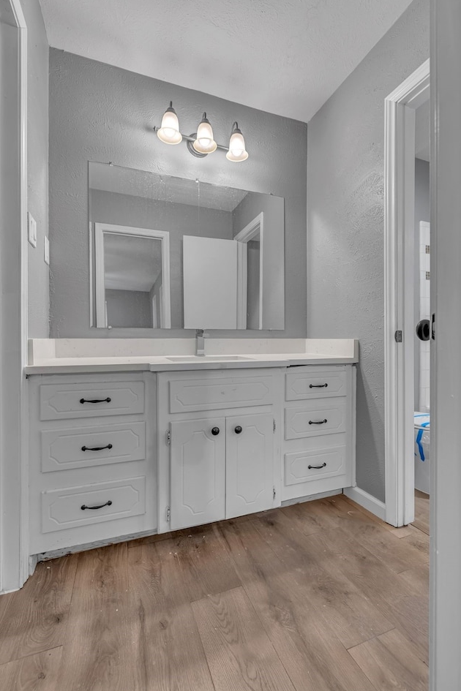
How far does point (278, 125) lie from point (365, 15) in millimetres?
775

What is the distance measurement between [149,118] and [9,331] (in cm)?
157

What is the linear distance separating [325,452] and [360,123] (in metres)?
1.85

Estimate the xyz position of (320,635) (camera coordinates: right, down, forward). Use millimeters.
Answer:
(277, 900, 1032)

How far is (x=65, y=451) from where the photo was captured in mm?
1354

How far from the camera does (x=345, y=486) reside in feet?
6.27

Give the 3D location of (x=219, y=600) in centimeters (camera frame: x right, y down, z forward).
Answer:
(-4, 90, 118)

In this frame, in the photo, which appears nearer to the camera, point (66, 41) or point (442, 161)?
point (442, 161)

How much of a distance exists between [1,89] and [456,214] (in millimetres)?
1530

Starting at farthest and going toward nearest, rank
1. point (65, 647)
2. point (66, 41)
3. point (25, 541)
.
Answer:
point (66, 41)
point (25, 541)
point (65, 647)

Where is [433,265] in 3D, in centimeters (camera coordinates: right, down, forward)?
(33, -13, 55)

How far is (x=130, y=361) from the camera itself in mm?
1560

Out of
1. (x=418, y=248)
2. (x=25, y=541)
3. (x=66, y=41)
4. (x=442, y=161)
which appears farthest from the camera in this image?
(x=418, y=248)

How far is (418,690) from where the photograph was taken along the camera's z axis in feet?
2.84

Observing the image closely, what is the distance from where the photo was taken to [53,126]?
1.83 m

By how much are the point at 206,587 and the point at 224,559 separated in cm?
18

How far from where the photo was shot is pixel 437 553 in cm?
55

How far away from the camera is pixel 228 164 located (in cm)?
221

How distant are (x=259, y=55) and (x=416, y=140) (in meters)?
1.17

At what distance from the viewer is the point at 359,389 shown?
191 centimetres

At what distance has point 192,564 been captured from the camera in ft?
4.53

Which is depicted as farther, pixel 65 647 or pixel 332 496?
pixel 332 496

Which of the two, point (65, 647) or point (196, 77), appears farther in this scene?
point (196, 77)
